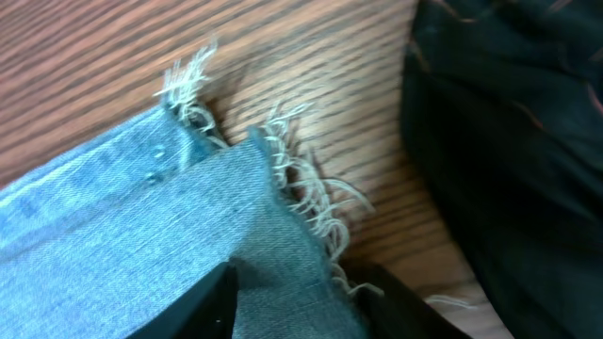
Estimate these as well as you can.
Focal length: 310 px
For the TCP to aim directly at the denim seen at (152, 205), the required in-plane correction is 4.9 cm left and 1.7 cm up.
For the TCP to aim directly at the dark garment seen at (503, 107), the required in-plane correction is 5.1 cm right and 5.4 cm up.
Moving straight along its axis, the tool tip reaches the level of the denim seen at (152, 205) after 1.6 cm.
